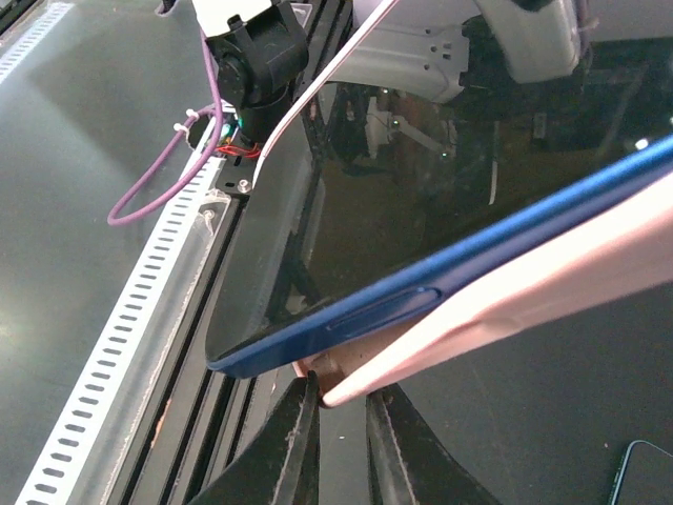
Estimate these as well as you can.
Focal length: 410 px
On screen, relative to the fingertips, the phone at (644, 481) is lower.
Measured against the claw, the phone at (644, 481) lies right.
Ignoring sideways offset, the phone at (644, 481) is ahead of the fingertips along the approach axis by 125 mm.
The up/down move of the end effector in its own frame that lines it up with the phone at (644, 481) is 203 mm down.
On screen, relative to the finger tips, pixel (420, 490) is lower.
